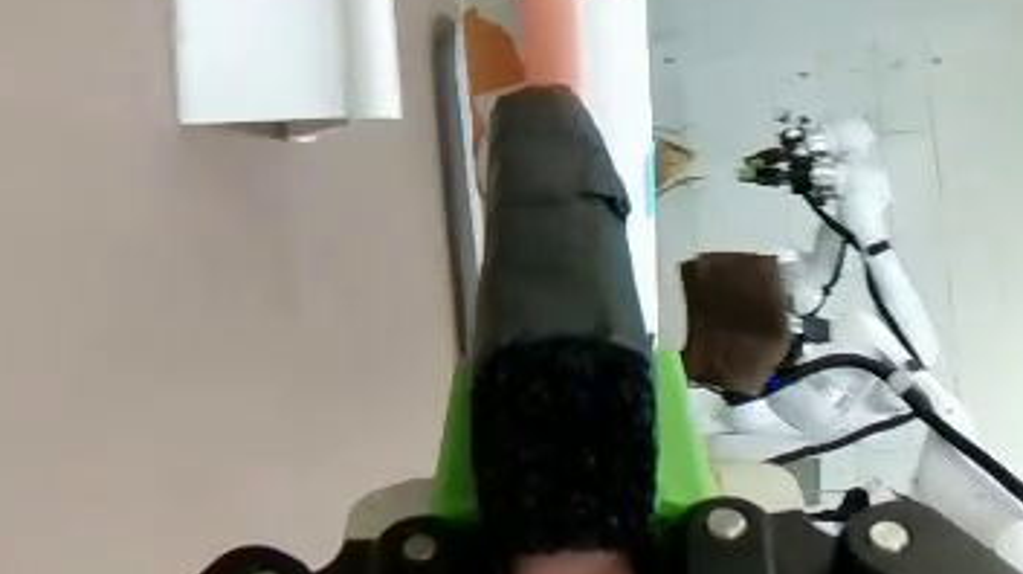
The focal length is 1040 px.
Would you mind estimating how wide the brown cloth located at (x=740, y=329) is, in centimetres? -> approximately 11.3 centimetres
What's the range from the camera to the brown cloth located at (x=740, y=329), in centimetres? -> approximately 112.7 centimetres
